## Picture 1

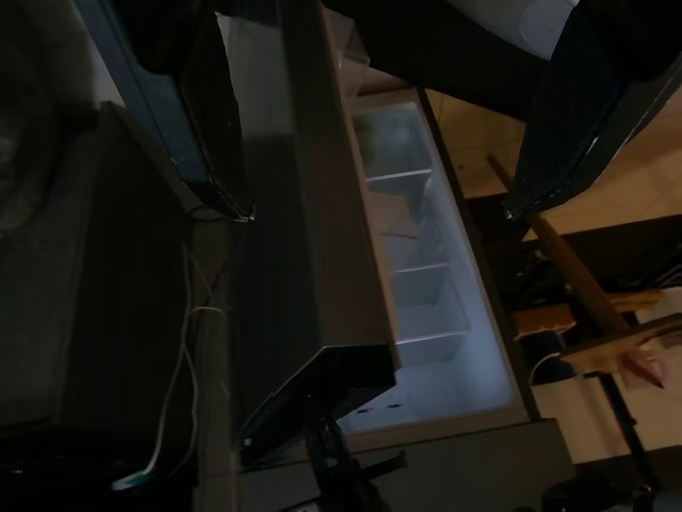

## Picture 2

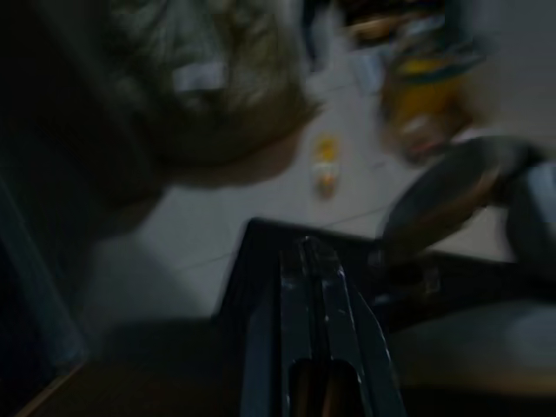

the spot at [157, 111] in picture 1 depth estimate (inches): 2.7
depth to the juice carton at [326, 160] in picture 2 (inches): 45.8
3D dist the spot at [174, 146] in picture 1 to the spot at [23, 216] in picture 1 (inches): 40.6
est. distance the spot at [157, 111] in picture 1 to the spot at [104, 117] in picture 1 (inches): 45.4
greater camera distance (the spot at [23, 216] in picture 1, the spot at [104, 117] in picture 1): spot at [104, 117] in picture 1
